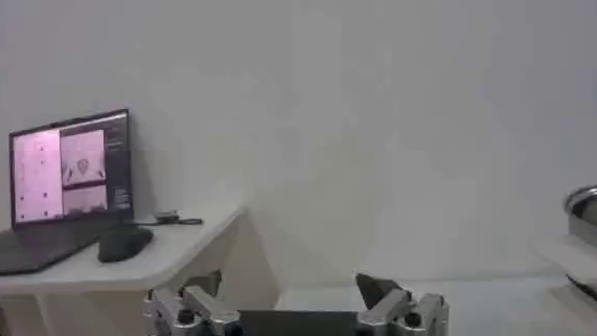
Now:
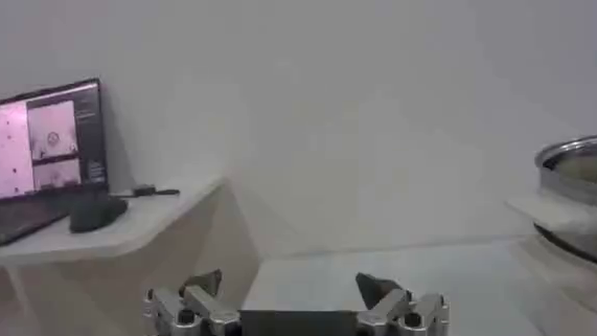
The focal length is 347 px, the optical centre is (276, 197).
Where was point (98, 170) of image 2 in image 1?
[124, 196]
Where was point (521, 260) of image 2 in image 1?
[550, 309]
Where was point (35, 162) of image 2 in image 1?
[64, 187]
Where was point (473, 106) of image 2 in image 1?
[495, 141]
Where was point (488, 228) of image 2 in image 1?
[513, 264]
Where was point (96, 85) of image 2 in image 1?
[125, 115]
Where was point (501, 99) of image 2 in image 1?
[524, 135]
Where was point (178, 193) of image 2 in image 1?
[200, 223]
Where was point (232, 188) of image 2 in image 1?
[252, 217]
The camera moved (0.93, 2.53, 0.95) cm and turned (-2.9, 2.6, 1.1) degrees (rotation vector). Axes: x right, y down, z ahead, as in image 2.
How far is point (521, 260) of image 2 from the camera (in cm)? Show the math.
In image 1: (550, 309)
Lens distortion: small
With the camera's turn undone = (550, 309) rotated by (2.9, -2.6, -1.1) degrees = (524, 282)
Parallax in y = 282 - 260 = 22 px
Pixels from centre = 282 - 197 = 85 px
Depth = (focal length · move down - pixels from centre · move ahead) / parallax = (347 · 2.53 - 85 · 0.95) / 22 = (877.91 - 80.75) / 22 = 797.16 / 22 = 36.2 cm
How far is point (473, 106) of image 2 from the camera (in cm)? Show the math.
In image 1: (495, 141)
Lens distortion: small
With the camera's turn undone = (495, 141) rotated by (2.9, -2.6, -1.1) degrees = (474, 121)
Parallax in y = 121 - 106 = 15 px
Pixels from centre = 121 - 197 = -76 px
Depth = (focal length · move down - pixels from centre · move ahead) / parallax = (347 · 2.53 - (-76) · 0.95) / 15 = (877.91 - (-72.2)) / 15 = 950.11 / 15 = 63.3 cm
